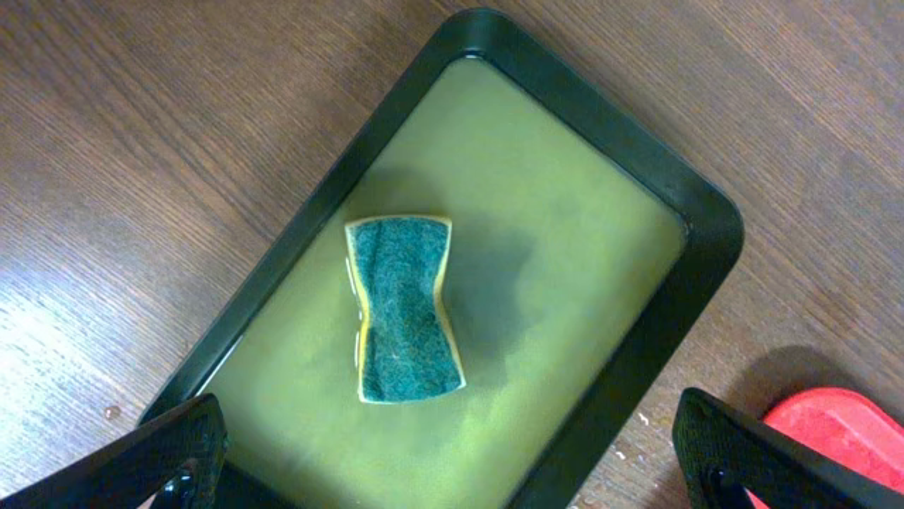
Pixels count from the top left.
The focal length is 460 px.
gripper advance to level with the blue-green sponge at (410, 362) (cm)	11
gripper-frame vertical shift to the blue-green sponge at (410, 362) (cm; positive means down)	7
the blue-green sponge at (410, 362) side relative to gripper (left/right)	left
